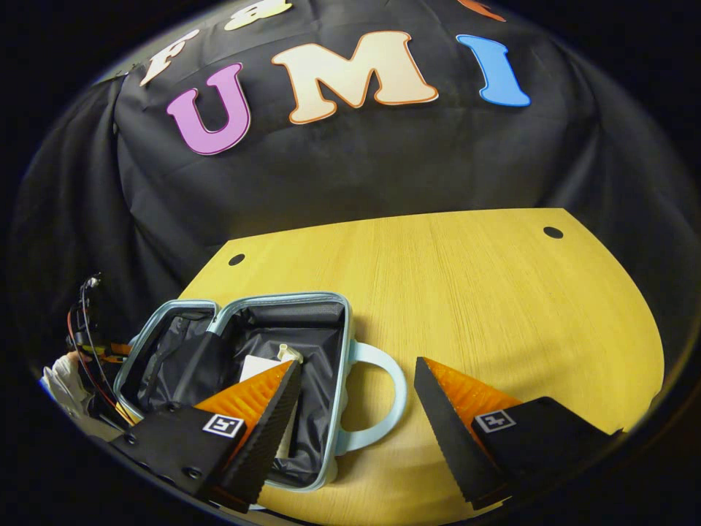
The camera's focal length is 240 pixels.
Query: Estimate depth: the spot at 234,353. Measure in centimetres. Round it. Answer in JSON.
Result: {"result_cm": 32}
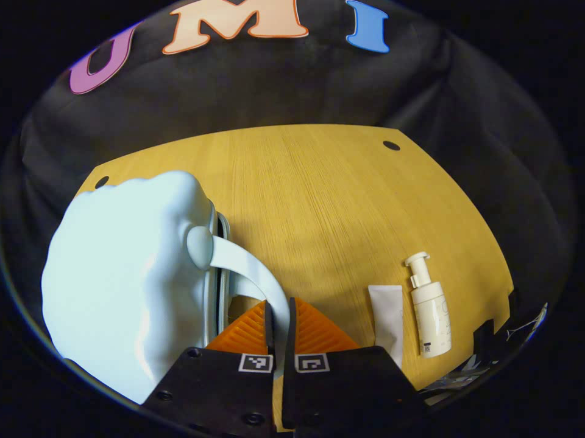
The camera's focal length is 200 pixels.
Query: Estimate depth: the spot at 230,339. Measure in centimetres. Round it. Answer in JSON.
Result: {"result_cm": 8}
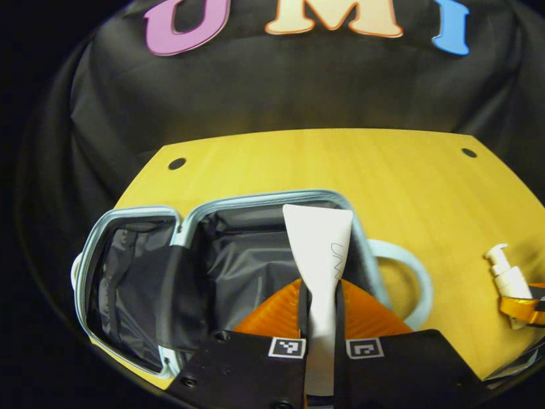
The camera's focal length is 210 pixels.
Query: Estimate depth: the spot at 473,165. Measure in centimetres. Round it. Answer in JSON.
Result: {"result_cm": 36}
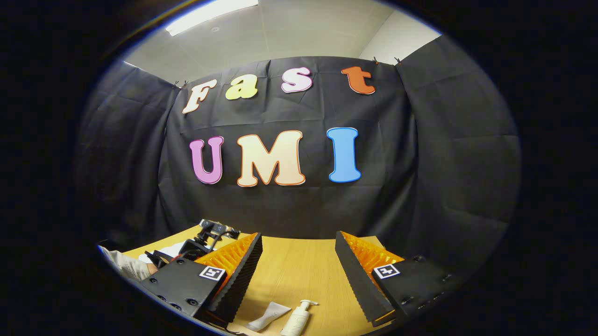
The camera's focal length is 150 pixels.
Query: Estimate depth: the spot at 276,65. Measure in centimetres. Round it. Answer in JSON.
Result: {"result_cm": 82}
